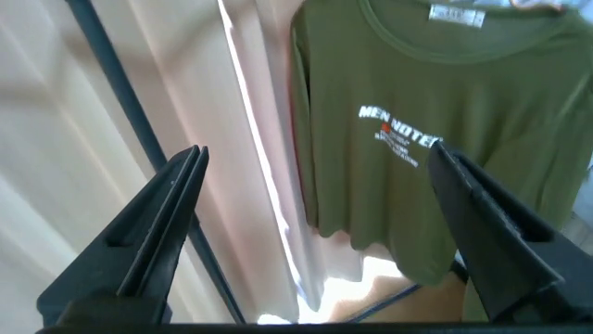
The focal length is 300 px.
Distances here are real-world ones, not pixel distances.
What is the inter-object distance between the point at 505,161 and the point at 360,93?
188 mm

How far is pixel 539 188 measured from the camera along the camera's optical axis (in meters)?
0.32

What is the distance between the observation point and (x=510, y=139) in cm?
32.1

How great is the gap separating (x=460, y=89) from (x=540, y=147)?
99 millimetres

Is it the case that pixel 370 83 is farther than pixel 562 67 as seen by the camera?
Yes

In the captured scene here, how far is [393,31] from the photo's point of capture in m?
0.34

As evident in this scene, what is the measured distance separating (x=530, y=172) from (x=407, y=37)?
0.20 metres

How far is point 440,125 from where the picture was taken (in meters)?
0.36

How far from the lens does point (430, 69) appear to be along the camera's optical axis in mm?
328

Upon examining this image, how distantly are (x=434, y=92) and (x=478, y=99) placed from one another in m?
0.05

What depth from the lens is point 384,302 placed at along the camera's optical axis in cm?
104.4

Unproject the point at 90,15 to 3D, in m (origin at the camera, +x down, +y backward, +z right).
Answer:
(-0.138, -0.271, -0.185)

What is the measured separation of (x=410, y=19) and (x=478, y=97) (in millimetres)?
112

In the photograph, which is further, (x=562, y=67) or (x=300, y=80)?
(x=300, y=80)

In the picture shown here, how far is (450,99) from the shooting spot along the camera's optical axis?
1.093ft

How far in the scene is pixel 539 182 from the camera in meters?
0.32

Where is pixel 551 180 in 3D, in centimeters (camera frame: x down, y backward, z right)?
(1.5, -31.0, 27.6)

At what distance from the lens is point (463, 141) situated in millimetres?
354

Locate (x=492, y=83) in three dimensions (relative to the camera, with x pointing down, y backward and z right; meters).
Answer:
(-0.085, -0.300, 0.205)

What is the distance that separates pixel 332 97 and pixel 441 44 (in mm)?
150
